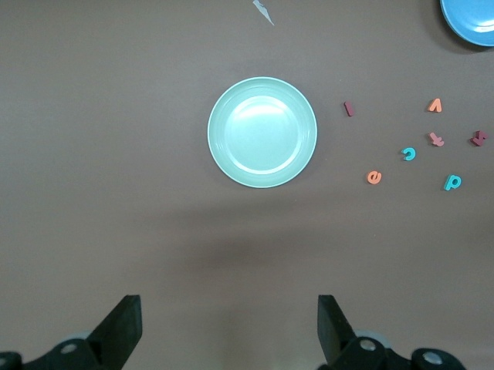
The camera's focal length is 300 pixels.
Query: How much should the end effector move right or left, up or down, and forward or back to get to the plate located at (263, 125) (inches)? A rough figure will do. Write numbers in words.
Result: right by one inch, then up by six inches, then forward by sixteen inches
